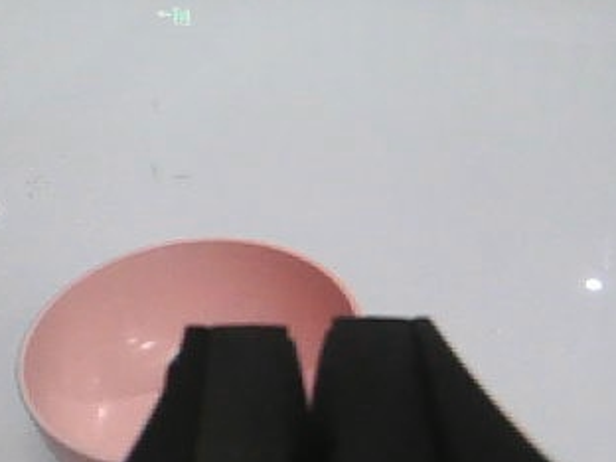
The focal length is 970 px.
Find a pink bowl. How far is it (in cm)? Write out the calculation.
Location: (97, 354)
Opposite edges: (31, 410), (322, 270)
Span in the image = √((322 − 31)² + (410 − 270)²) = 323 px
True span ≈ 13.0 cm
Distance = focal length × true span ÷ span in the image = 970 × 13.0 ÷ 323 = 39.0 cm
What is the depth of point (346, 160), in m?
0.62
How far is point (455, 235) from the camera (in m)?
0.54
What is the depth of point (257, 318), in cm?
42.9
